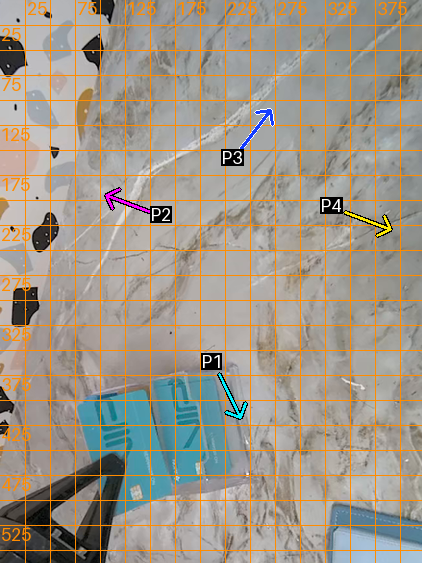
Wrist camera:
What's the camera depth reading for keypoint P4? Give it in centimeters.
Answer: 31.7 centimeters
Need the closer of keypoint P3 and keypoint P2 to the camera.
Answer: keypoint P3
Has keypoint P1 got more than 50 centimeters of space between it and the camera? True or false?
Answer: false
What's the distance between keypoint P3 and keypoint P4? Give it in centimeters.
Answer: 14.0 centimeters
